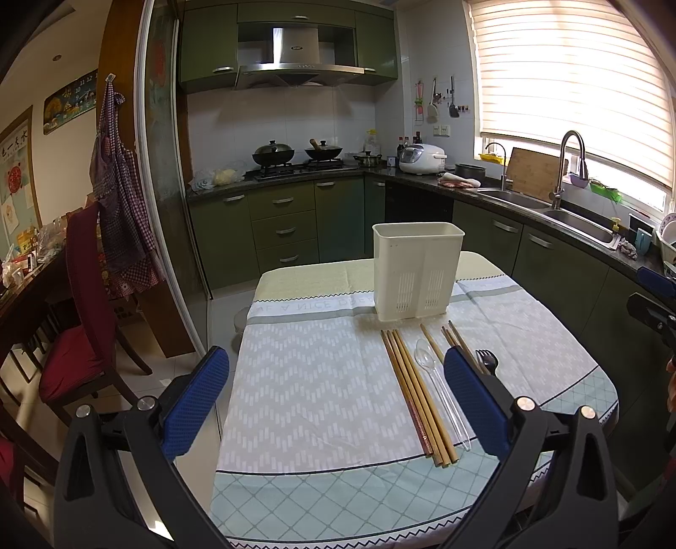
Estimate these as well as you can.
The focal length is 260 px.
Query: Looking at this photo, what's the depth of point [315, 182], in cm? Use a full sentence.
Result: From the lens, point [315, 182] is about 172.6 centimetres away.
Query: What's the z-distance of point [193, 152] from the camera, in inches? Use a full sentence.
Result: Point [193, 152] has a depth from the camera of 67.2 inches.
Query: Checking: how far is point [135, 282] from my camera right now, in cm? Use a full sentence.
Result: Relative to the camera, point [135, 282] sits at a depth of 96.8 centimetres.
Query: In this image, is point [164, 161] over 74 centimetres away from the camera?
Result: Yep
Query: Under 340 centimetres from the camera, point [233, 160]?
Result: Yep
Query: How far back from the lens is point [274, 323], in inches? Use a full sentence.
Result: In this image, the depth of point [274, 323] is roughly 17.8 inches.
